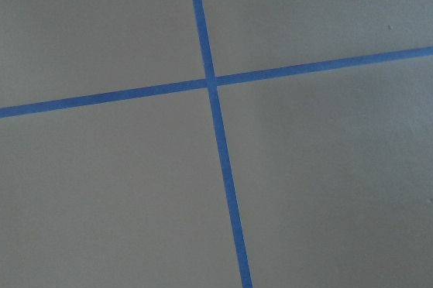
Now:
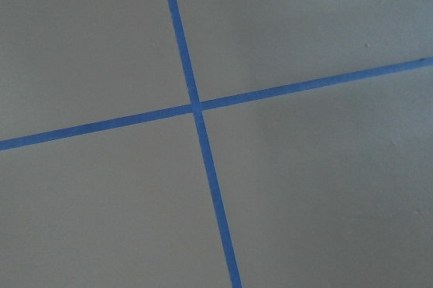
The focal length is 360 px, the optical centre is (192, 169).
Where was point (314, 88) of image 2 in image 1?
[334, 69]
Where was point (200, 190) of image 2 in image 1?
[211, 168]
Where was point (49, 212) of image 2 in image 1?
[57, 182]
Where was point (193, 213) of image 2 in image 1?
[203, 190]
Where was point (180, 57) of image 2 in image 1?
[197, 29]
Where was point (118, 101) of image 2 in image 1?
[131, 71]
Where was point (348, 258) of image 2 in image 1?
[357, 243]
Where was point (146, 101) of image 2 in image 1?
[160, 73]
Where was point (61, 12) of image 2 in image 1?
out of view
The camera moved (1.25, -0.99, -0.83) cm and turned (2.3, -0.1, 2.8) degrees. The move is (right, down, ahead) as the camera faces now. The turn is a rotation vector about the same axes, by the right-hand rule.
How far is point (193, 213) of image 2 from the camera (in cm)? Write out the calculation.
In image 1: (203, 190)
Lens distortion: small
Corrected for the turn = (203, 190) rotated by (-2.3, 0.1, -2.8) degrees = (205, 204)
Parallax in x = 205 - 193 = 12 px
Pixels from centre = 205 - 192 = 13 px
Depth = (focal length * move right - pixels from centre * move ahead) / parallax = (360 * 1.25 - 13 * (-0.83)) / 12 = (450 - (-10.79)) / 12 = 460.79 / 12 = 38.4 cm
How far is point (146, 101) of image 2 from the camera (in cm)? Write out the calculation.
In image 1: (160, 73)
Lens distortion: small
Corrected for the turn = (160, 73) rotated by (-2.3, 0.1, -2.8) degrees = (157, 90)
Parallax in x = 157 - 146 = 11 px
Pixels from centre = 157 - 192 = -35 px
Depth = (focal length * move right - pixels from centre * move ahead) / parallax = (360 * 1.25 - (-35) * (-0.83)) / 11 = (450 - 29.05) / 11 = 420.95 / 11 = 38.3 cm
